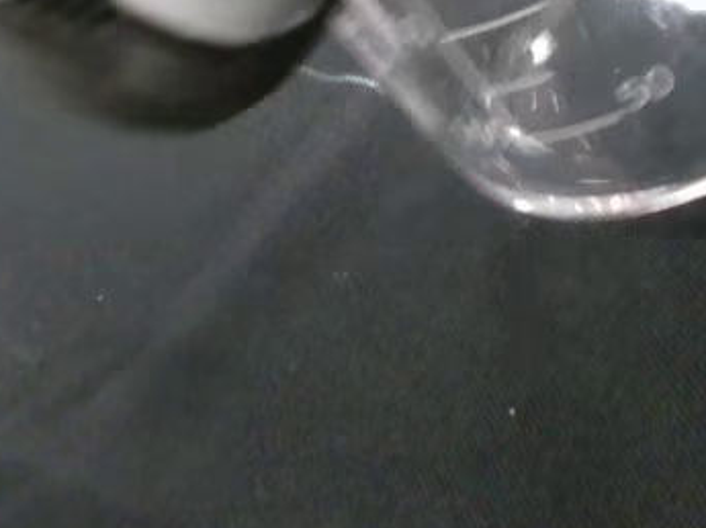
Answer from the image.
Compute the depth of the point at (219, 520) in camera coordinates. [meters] 0.171
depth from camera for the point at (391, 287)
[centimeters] 18.6
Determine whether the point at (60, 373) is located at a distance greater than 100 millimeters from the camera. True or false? True.
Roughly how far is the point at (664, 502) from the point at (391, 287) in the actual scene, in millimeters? 66
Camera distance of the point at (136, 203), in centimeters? 26.3
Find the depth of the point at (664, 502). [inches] 5.1
